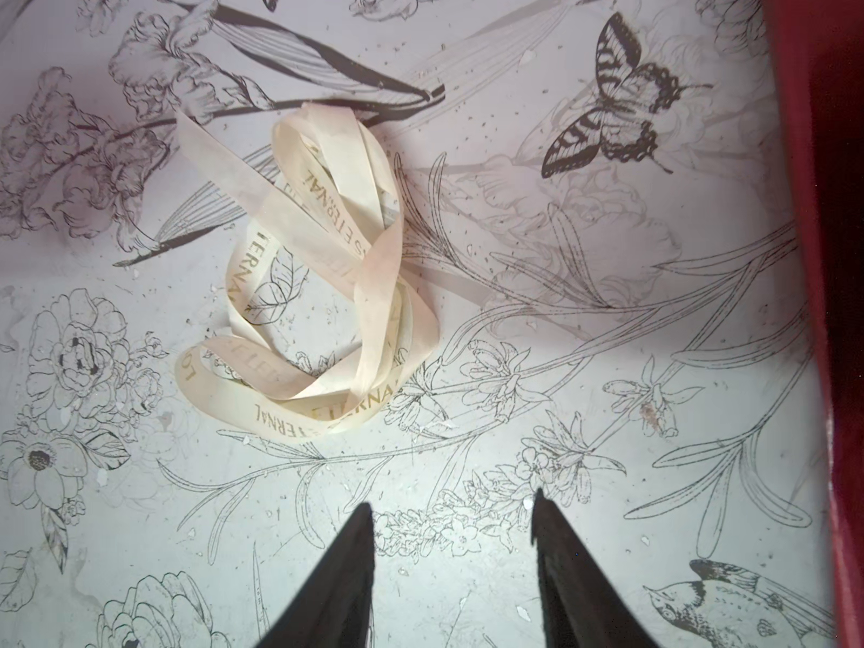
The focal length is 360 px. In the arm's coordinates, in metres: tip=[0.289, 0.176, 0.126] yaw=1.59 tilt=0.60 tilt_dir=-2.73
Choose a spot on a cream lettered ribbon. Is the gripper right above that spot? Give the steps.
Cream lettered ribbon: pixel (335, 214)
Going straight down, the gripper lands at: (501, 427)
Error right in the picture ~ -0.104 m
Error up in the picture ~ 0.124 m
Picture right, in the arm's axes = (cos(yaw), sin(yaw)) = (cos(1.59), sin(1.59)) = (-0.019, 1.000)
Picture up, in the arm's axes = (-sin(yaw), cos(yaw)) = (-1.000, -0.019)
Move = error right * picture right + error up * picture up = -0.104 * (-0.019, 1.000) + 0.124 * (-1.000, -0.019) = (-0.122, -0.106) m
Target = tip + move = (0.289, 0.176) + (-0.122, -0.106) = (0.167, 0.070) m
Length of the move = sqrt((-0.122)**2 + (-0.106)**2) = 0.162 m
Lined up (within 0.02 m)? 0.162 >= 0.02, so no
